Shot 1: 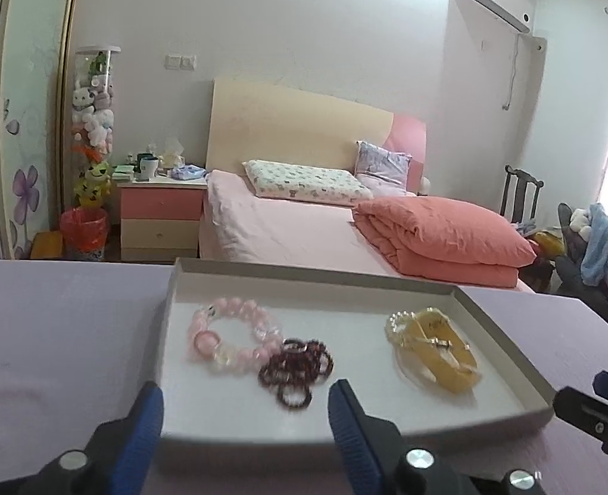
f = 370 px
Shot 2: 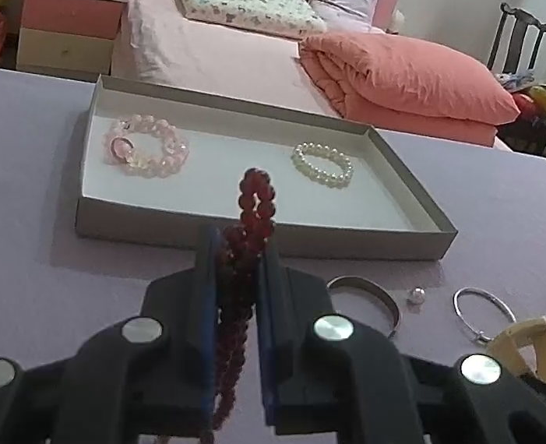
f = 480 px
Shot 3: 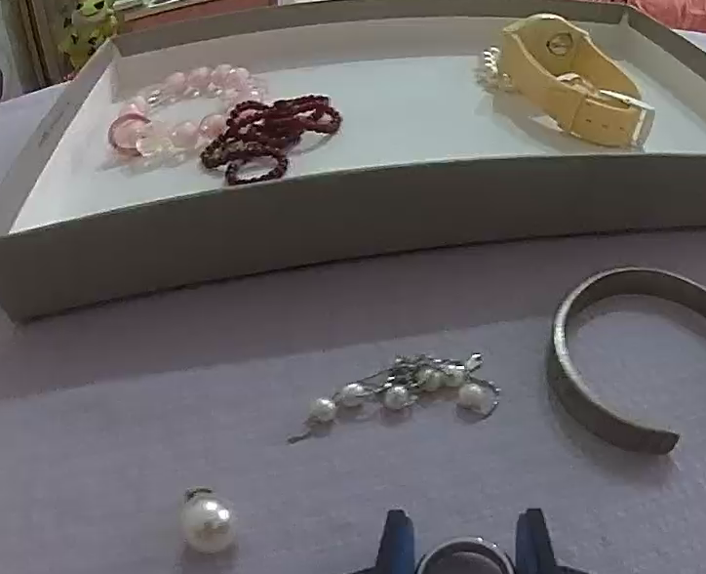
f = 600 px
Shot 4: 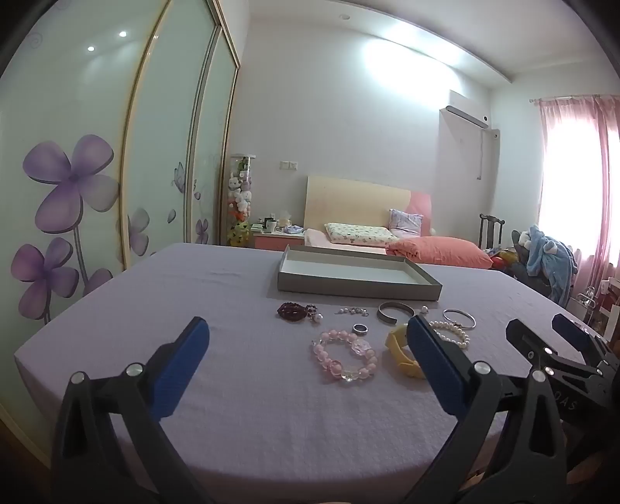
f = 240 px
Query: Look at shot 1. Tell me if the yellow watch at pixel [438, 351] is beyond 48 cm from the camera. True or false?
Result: false
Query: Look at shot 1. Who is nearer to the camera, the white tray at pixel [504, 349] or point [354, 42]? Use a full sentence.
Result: Between the white tray at pixel [504, 349] and point [354, 42], the lens is nearest to the white tray at pixel [504, 349].
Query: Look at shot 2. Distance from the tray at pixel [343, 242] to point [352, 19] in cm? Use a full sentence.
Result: The distance from point [352, 19] to the tray at pixel [343, 242] is 218.0 cm.
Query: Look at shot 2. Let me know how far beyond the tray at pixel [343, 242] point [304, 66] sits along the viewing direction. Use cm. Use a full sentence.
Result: From the camera, point [304, 66] is more distant than the tray at pixel [343, 242] by 137.0 cm.
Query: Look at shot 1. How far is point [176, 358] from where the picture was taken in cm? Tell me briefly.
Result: Point [176, 358] is at a depth of 25.2 cm.
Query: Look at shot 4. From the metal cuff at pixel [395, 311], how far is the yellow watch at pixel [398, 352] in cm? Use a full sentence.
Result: The distance separating the metal cuff at pixel [395, 311] and the yellow watch at pixel [398, 352] is roughly 14.7 cm.
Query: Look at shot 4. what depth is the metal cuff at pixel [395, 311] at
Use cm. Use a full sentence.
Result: The metal cuff at pixel [395, 311] sits 38.8 cm from the camera.
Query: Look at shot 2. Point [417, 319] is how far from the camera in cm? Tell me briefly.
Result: Point [417, 319] is at a depth of 37.1 cm.
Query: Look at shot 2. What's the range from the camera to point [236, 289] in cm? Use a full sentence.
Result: Relative to the camera, point [236, 289] sits at a depth of 11.9 cm.
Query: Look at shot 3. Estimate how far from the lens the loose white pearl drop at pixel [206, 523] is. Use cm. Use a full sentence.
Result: The distance between the camera and the loose white pearl drop at pixel [206, 523] comes out to 12.4 cm.
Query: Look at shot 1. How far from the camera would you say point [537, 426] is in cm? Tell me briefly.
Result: The range from the camera to point [537, 426] is 24.5 cm.
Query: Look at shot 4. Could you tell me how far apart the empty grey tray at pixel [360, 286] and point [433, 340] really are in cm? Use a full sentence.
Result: A straight line from the empty grey tray at pixel [360, 286] to point [433, 340] would be 34.4 cm long.
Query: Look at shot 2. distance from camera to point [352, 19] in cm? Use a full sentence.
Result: Seen from the camera, point [352, 19] lies at a depth of 226.9 cm.
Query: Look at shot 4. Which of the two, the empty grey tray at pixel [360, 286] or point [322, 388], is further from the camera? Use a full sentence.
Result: Comparing how far the empty grey tray at pixel [360, 286] and point [322, 388] are from the camera, the farther is the empty grey tray at pixel [360, 286].
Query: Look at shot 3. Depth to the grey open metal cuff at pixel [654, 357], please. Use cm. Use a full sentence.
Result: Relative to the camera, the grey open metal cuff at pixel [654, 357] sits at a depth of 15.8 cm.
